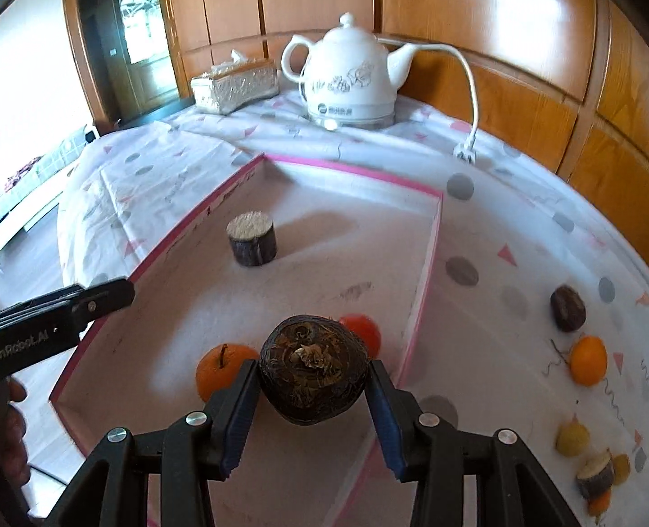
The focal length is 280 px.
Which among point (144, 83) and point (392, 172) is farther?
point (144, 83)

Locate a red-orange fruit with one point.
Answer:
(365, 330)

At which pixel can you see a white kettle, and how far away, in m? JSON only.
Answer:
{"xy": [349, 78], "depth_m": 0.326}

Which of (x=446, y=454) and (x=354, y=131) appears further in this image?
(x=354, y=131)

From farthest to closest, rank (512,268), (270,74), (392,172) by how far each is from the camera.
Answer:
(270,74)
(392,172)
(512,268)

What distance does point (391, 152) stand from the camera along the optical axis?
29.1cm

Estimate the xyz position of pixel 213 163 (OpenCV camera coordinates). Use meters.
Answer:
(-0.143, -0.135, 0.327)

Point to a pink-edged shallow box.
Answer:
(426,267)

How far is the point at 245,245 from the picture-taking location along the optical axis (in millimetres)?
185

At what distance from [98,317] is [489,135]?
19.64 inches

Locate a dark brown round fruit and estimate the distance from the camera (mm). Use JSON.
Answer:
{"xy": [313, 368], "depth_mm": 97}

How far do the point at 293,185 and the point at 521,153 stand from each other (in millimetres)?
344

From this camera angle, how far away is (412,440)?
6.3 centimetres

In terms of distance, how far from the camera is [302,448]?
0.390 feet

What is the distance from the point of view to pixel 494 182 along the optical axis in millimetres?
251

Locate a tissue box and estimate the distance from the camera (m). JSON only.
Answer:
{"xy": [235, 87], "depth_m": 0.468}

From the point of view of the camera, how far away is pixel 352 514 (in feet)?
0.314

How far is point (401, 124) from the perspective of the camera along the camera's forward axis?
405 millimetres

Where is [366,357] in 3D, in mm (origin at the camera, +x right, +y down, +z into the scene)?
(17, 37, 106)

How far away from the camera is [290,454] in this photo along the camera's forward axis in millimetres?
116

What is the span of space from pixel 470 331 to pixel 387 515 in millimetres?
128

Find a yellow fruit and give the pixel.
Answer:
(572,438)

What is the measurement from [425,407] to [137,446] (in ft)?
0.467
